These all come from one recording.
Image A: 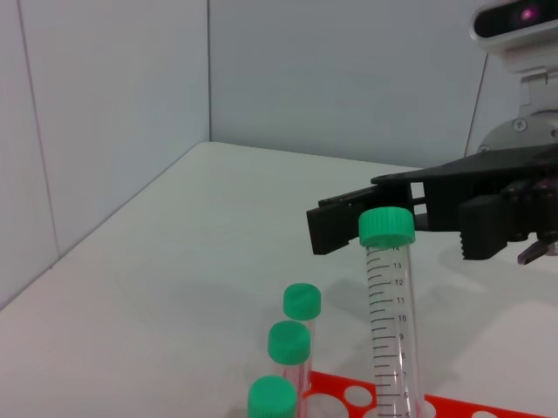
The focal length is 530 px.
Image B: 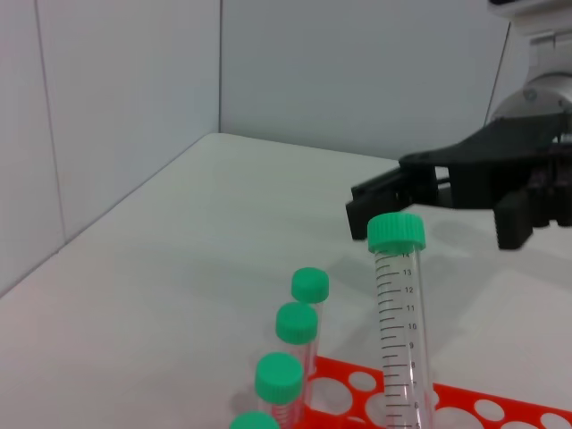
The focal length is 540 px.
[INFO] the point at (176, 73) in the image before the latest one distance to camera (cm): 70.0
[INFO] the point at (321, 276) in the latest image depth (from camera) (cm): 30.3
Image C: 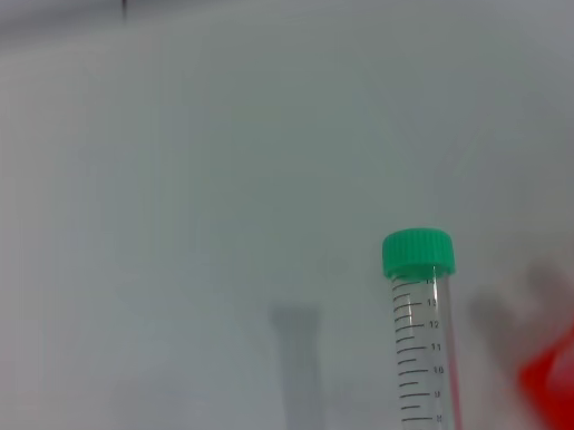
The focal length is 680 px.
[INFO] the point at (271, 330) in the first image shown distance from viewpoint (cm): 26.5
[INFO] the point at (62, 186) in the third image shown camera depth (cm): 30.5
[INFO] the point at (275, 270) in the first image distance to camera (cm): 52.3
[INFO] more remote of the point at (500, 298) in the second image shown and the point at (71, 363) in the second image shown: point at (500, 298) in the second image shown
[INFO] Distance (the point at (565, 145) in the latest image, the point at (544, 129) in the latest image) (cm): 1.4
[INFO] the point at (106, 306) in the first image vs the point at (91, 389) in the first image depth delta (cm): 8.3
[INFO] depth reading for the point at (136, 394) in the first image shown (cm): 37.5
